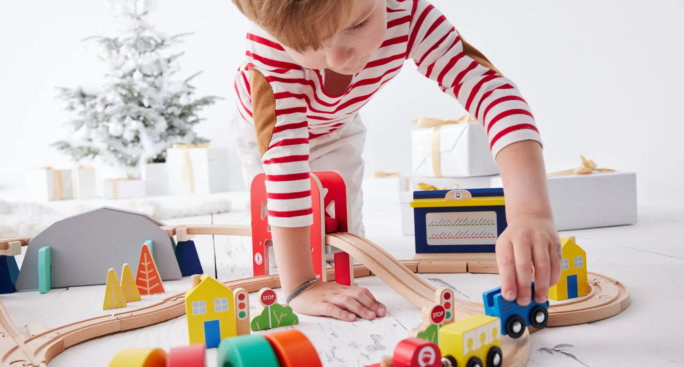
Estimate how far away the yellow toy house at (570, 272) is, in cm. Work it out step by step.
Endpoints: (566, 237), (568, 298)
Actual span ≈ 7.5 cm
Span in the image = √((568 - 566)² + (298 - 237)²) = 61 px
Focal length ≈ 530 px
Distance = focal length × actual span / span in the image = 530 × 7.5 / 61 = 65.2 cm
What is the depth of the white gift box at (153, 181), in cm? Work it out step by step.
Endpoints: (154, 163), (154, 195)
Actual span ≈ 17.9 cm
Span in the image = 195 - 163 = 32 px
Distance = focal length × actual span / span in the image = 530 × 17.9 / 32 = 296.5 cm
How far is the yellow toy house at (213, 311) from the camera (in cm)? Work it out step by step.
Endpoints: (206, 273), (213, 347)
Actual span ≈ 7.2 cm
Span in the image = √((213 - 206)² + (347 - 273)²) = 74 px
Distance = focal length × actual span / span in the image = 530 × 7.2 / 74 = 51.6 cm
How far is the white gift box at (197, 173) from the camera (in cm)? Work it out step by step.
Endpoints: (167, 170), (229, 170)
Actual span ≈ 32.8 cm
Span in the image = 229 - 167 = 62 px
Distance = focal length × actual span / span in the image = 530 × 32.8 / 62 = 280.4 cm
